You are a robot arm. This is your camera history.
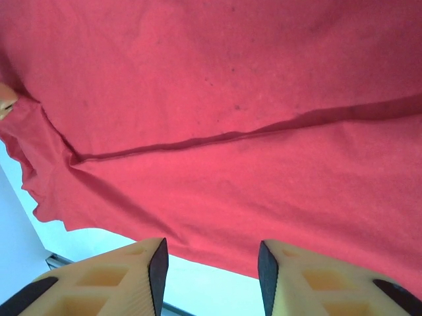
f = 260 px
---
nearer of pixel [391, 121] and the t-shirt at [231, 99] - Pixel [391, 121]
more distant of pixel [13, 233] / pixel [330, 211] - Pixel [13, 233]
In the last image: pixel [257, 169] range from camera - 17.9 cm
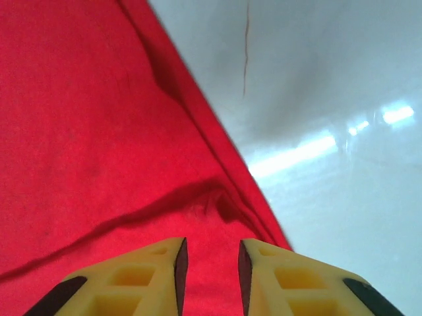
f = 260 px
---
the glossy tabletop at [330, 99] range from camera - 10.3 cm
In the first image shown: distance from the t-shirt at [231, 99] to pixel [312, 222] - 9.7 cm
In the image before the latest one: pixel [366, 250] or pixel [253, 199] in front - Pixel [366, 250]
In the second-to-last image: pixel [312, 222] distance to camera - 17.0 cm
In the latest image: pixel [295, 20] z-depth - 9.2 cm
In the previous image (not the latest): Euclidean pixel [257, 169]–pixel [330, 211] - 5.3 cm
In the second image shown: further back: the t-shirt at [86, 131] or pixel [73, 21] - The t-shirt at [86, 131]
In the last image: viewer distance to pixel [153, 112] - 11.8 cm
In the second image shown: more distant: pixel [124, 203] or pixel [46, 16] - Pixel [124, 203]
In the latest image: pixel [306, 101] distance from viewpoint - 10.5 cm
